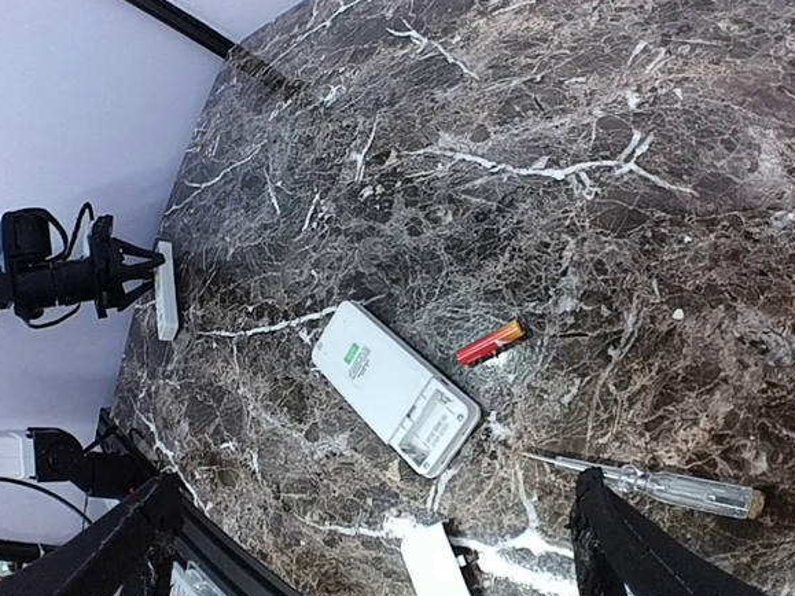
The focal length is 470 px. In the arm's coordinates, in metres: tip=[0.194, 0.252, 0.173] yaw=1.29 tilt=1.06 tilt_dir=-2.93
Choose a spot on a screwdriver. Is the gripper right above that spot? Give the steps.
Screwdriver: pixel (733, 500)
Going straight down, the gripper lands at: (585, 479)
Offset right in the image ≈ 0.076 m
Offset up in the image ≈ -0.022 m
Image right, in the arm's axes = (cos(yaw), sin(yaw)) = (cos(1.29), sin(1.29)) = (0.277, 0.961)
Image up, in the arm's axes = (-sin(yaw), cos(yaw)) = (-0.961, 0.277)
Move = offset right × image right + offset up × image up = 0.076 × (0.277, 0.961) + (-0.022) × (-0.961, 0.277) = (0.042, 0.067) m
New position = tip + move = (0.194, 0.252) + (0.042, 0.067) = (0.236, 0.319) m
Length of the move = √(0.042² + 0.067²) = 0.079 m
Lined up (within 0.02 m)? 0.079 ≥ 0.02, so no
